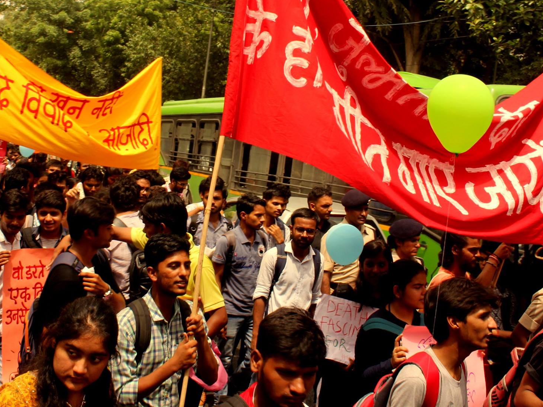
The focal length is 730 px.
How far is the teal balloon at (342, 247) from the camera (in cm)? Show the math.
Opposite edges: (344, 223), (344, 265)
Real size ≈ 31.1 cm
Size in pixels = 265 - 223 = 42 px
Depth = focal length × real size / size in pixels = 730 × 31.1 / 42 = 540.5 cm
